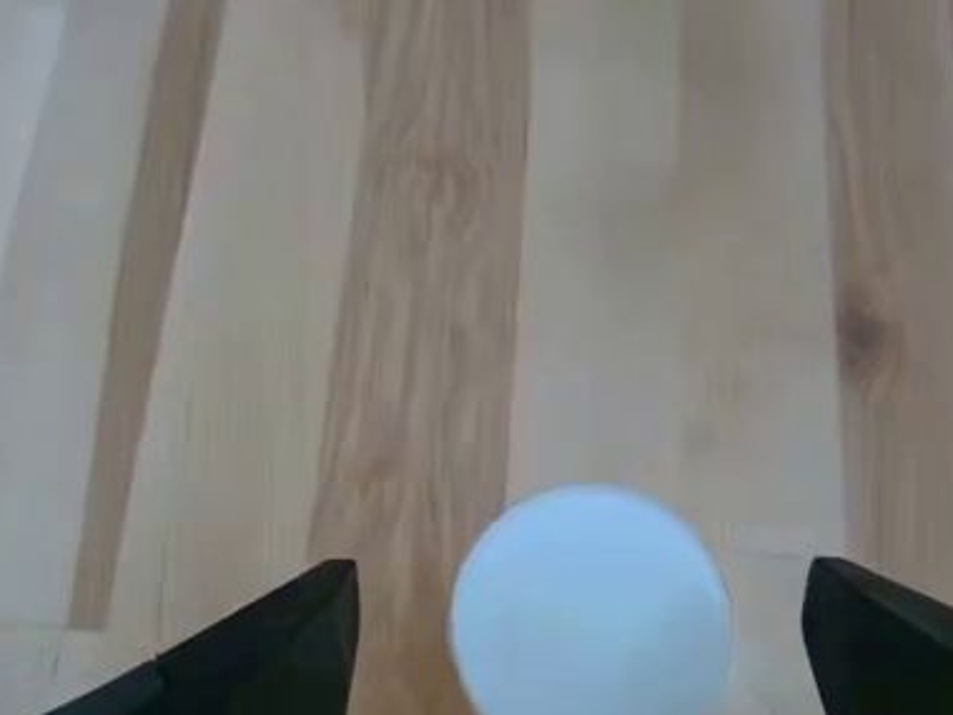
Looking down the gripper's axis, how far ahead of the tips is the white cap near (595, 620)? About 18 mm, forward only.
